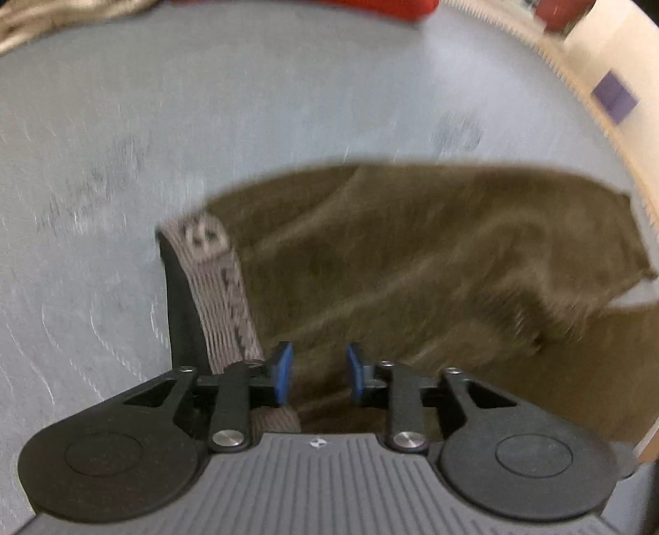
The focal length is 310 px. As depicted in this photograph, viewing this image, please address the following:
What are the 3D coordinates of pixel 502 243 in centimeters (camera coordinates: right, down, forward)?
(16.0, -2.7, 23.2)

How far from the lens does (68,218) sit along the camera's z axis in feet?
0.68

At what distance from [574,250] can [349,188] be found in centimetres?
25.6

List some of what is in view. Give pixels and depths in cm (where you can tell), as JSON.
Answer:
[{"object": "grey quilted mattress", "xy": [205, 103], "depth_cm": 27.7}, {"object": "red cloth", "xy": [370, 5]}]

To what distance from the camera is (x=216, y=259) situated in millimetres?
180

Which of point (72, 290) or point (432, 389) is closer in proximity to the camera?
point (432, 389)

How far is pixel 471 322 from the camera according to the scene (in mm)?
200

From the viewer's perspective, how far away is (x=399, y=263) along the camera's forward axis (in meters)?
0.20

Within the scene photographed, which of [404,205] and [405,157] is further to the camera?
[405,157]

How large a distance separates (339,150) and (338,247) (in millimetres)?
136

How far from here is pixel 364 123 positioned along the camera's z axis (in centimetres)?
31.3

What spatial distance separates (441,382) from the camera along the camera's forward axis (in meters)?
0.09

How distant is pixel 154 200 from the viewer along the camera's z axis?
0.23 m

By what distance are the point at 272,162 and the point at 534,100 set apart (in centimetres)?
69.6

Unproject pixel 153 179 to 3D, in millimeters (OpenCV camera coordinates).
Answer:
(-148, -85, 234)

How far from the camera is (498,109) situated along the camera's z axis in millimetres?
426

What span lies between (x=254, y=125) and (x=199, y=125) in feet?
0.19

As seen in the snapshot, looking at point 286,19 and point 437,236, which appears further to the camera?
point 286,19
